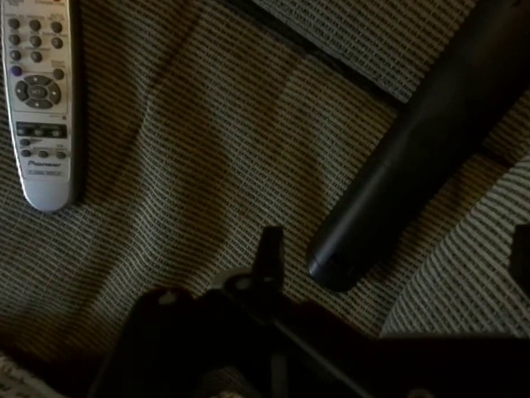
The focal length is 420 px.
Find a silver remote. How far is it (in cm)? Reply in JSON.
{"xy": [38, 40], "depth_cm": 29.8}
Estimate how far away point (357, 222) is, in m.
0.313
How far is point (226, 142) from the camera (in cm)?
32.8
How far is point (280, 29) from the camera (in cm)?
30.8
